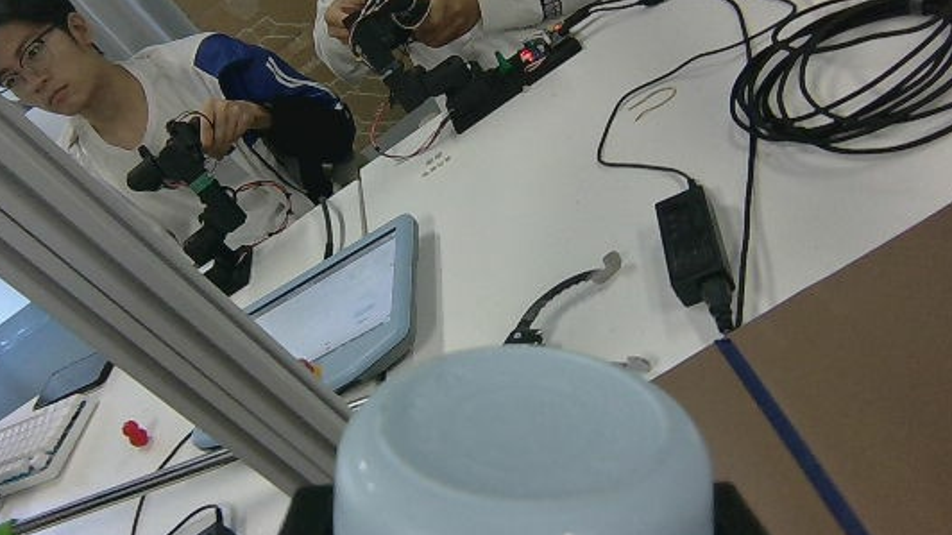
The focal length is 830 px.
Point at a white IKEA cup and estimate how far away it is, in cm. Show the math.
Position in the image: (525, 489)
Edges: (335, 500), (711, 500)
Apparent size = 711 - 335 = 376 px
Physical size: about 5.4 cm
Depth = focal length * physical size / apparent size = 830 * 5.4 / 376 = 11.9 cm
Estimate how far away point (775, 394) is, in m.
0.50
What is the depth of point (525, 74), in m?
1.09
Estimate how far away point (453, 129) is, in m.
1.13
